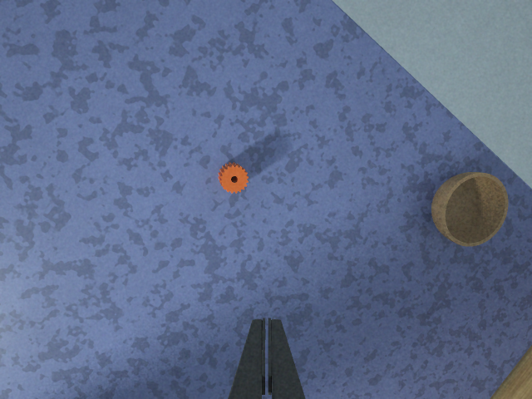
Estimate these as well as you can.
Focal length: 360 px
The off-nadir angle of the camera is 16°.
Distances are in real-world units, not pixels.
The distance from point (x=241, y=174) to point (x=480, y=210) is 25.3 centimetres.
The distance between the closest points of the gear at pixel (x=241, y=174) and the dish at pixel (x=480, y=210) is 18.3 centimetres.
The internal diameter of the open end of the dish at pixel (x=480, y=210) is 6.5 centimetres.
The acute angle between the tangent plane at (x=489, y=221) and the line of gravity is 10°.
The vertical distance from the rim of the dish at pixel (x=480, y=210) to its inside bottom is 2.7 centimetres.
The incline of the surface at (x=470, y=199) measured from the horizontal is 0°.
